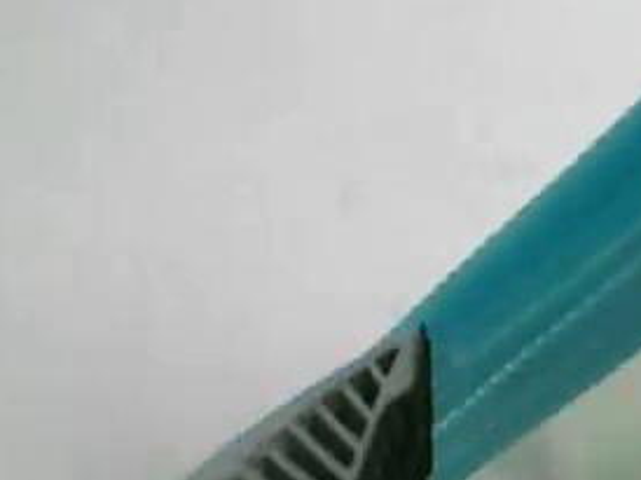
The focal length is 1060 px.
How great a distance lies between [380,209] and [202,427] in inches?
2.99

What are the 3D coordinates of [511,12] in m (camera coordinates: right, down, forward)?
(0.058, -0.070, 0.319)

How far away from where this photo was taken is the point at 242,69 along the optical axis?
13.35 inches

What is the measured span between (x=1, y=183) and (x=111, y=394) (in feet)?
0.27

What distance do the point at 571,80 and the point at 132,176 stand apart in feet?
0.45

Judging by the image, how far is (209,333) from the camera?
0.31 m

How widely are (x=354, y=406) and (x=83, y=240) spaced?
229 millimetres

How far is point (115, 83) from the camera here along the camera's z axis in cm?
35.1

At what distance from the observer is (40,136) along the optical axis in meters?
0.35

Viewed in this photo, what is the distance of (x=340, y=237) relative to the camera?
12.17 inches

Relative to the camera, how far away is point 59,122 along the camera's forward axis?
0.35 metres

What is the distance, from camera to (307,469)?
105mm

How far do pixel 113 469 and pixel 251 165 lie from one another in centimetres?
9.2

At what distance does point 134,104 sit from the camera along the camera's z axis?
346mm

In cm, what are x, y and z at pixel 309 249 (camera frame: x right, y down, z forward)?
(-0.3, 0.3, 31.1)

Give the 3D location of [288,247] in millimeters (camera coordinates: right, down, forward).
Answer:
(-9, 2, 313)

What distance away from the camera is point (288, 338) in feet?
0.99

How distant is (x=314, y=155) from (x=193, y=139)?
40mm
